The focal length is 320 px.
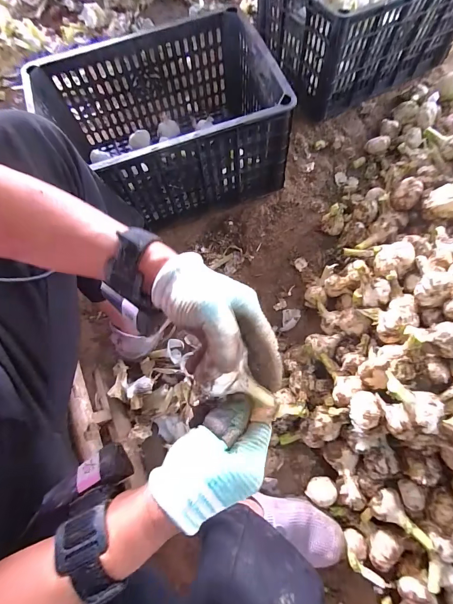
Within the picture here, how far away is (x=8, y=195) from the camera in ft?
0.830

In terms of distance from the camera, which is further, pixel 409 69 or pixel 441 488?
pixel 409 69

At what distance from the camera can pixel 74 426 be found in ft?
1.419

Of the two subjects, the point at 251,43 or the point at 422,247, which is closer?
the point at 422,247

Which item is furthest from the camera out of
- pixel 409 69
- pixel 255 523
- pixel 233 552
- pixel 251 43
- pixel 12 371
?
pixel 409 69

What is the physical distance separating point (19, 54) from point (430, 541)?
1.413 m

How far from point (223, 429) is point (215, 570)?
0.726 ft

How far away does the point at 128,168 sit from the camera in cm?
53.0

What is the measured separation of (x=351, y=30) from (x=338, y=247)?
16.92 inches

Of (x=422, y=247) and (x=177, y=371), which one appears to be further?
(x=177, y=371)

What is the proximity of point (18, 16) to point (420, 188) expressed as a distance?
1232mm

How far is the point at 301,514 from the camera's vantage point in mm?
510

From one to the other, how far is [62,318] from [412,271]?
54.1cm

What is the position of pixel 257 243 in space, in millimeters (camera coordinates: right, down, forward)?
(69, -134, 705)

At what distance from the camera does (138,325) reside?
0.314 metres

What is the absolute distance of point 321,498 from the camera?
53.3 cm

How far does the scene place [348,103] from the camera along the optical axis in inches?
30.91

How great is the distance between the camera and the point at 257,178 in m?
0.684

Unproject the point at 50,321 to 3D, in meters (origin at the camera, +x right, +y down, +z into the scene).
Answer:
(-0.221, 0.023, 0.403)

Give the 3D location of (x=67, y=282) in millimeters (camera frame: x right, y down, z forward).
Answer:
(-221, -29, 443)

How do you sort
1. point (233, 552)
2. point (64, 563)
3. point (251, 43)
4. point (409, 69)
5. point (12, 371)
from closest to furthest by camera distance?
point (64, 563)
point (12, 371)
point (233, 552)
point (251, 43)
point (409, 69)

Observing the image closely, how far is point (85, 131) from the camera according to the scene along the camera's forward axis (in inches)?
28.77

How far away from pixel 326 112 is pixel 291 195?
249 mm
